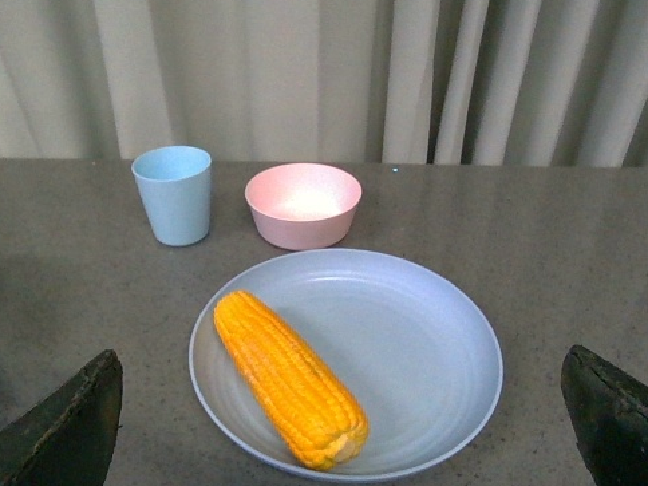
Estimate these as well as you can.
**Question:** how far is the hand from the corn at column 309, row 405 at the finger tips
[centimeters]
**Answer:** 23.3 cm.

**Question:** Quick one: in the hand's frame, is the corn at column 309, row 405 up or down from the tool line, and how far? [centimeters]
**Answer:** 17.6 cm down.

